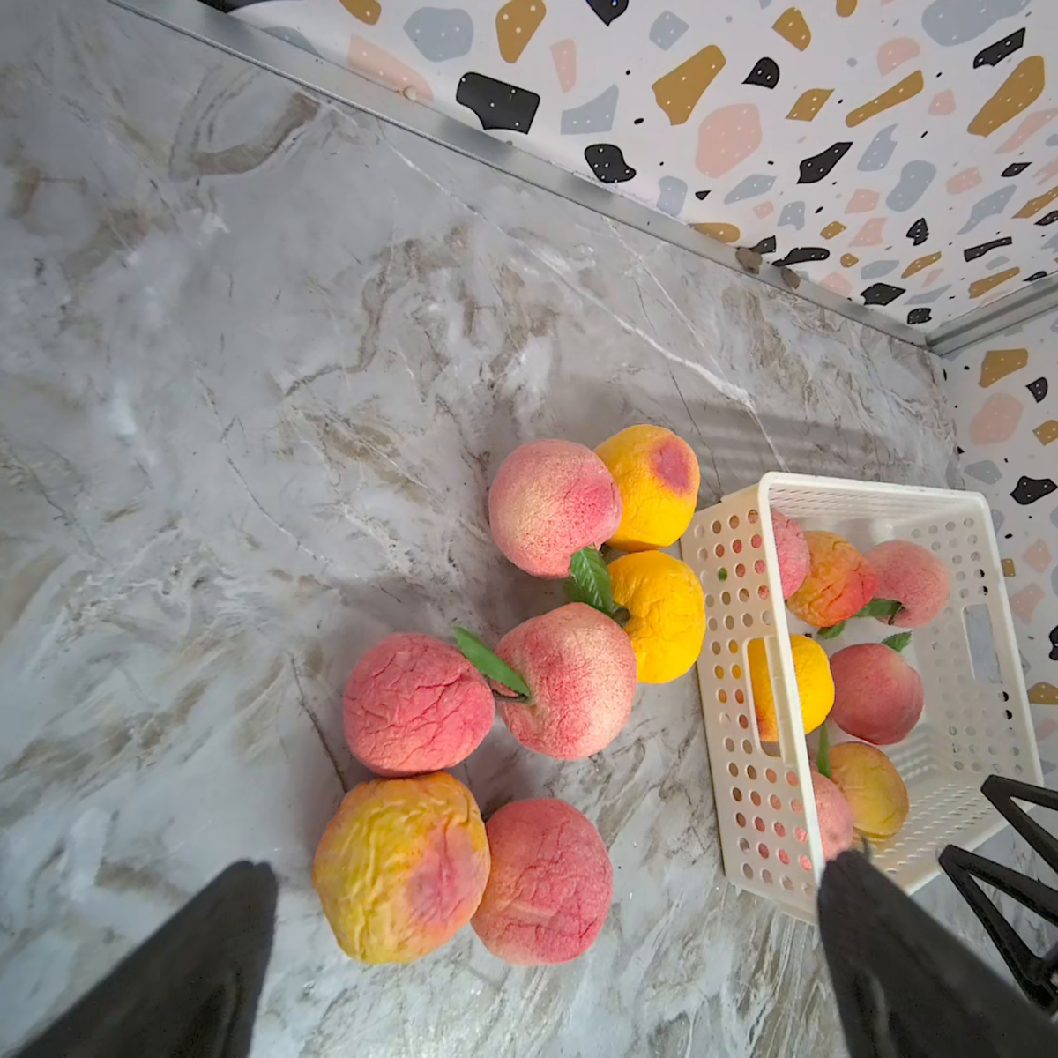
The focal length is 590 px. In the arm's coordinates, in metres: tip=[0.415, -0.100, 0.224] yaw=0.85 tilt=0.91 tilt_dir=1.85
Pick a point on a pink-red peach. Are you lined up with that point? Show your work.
Pink-red peach: pixel (542, 912)
Where the gripper would land, going straight down: (280, 780)
Offset right in the image ≈ 0.099 m
Offset up in the image ≈ -0.052 m
Image right, in the arm's axes = (cos(yaw), sin(yaw)) = (cos(0.85), sin(0.85)) = (0.660, 0.751)
Image up, in the arm's axes = (-sin(yaw), cos(yaw)) = (-0.751, 0.660)
Move = offset right × image right + offset up × image up = 0.099 × (0.660, 0.751) + (-0.052) × (-0.751, 0.660) = (0.104, 0.040) m
New position = tip + move = (0.415, -0.100) + (0.104, 0.040) = (0.519, -0.060) m
Length of the move = √(0.104² + 0.040²) = 0.111 m
Lined up (within 0.02 m)? 0.111 ≥ 0.02, so no
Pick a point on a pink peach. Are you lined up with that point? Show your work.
Pink peach: pixel (554, 497)
Where the gripper would land, going straight down: (280, 780)
Offset right in the image ≈ 0.099 m
Offset up in the image ≈ 0.122 m
Image right, in the arm's axes = (cos(yaw), sin(yaw)) = (cos(0.85), sin(0.85)) = (0.660, 0.751)
Image up, in the arm's axes = (-sin(yaw), cos(yaw)) = (-0.751, 0.660)
Move = offset right × image right + offset up × image up = 0.099 × (0.660, 0.751) + 0.122 × (-0.751, 0.660) = (-0.026, 0.155) m
New position = tip + move = (0.415, -0.100) + (-0.026, 0.155) = (0.389, 0.055) m
Length of the move = √((-0.026)² + 0.155²) = 0.157 m
Lined up (within 0.02 m)? 0.157 ≥ 0.02, so no
